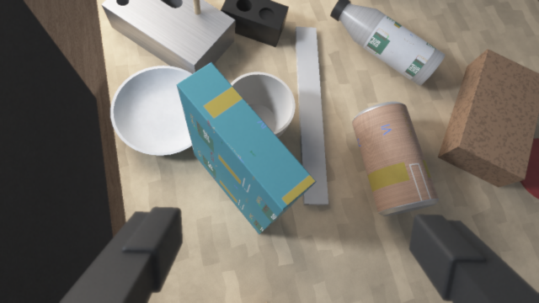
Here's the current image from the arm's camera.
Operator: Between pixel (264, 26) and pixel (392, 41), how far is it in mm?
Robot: 168
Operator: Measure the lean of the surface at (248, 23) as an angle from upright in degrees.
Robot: 1
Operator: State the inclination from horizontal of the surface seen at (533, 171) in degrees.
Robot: 0
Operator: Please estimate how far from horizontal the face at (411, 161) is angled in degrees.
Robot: 3
